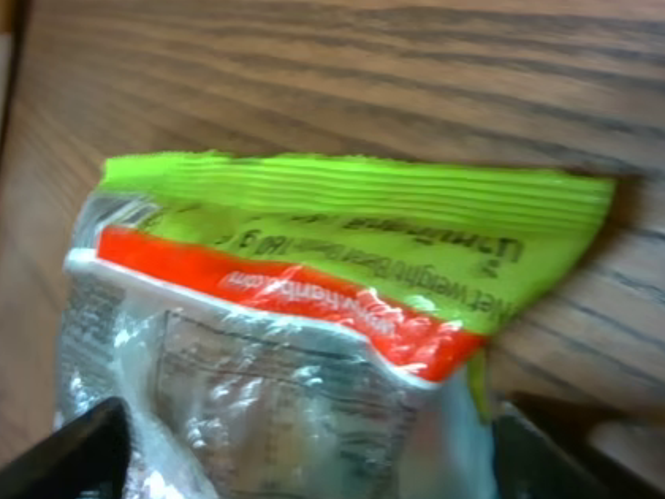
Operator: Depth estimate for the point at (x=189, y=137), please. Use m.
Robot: 0.158 metres
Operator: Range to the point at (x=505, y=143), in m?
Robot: 0.098 metres
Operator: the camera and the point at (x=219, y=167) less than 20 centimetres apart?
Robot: Yes
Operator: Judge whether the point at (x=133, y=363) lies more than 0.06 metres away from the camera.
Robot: Yes
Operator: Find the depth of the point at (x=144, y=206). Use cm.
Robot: 13.2 centimetres
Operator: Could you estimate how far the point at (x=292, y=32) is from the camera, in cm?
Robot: 12.8 centimetres
